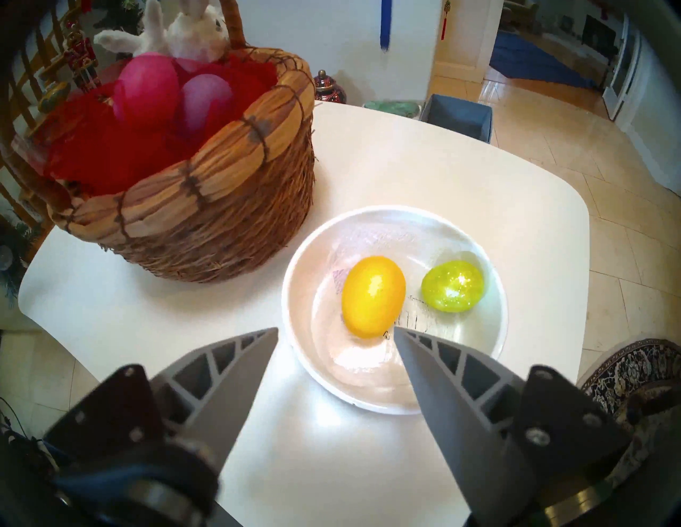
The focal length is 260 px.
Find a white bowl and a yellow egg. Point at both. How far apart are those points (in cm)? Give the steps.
White bowl: pixel (360, 370), depth ~ 17.1 cm
Yellow egg: pixel (374, 288), depth ~ 16.0 cm
Difference in the image plane ~ 5.8 cm
Depth difference = 17.1 - 16.0 = 1.1 cm
Distance = sqrt(difference in the image plane**2 + depth difference**2) = sqrt(5.8**2 + 1.1**2) = 5.9 cm
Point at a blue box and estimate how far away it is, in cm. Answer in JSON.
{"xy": [466, 118], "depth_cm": 131.7}
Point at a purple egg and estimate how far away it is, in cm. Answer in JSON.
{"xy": [204, 90], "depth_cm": 15.1}
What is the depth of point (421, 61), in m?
1.122
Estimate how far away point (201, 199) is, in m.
0.133
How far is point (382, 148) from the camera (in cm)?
31.6
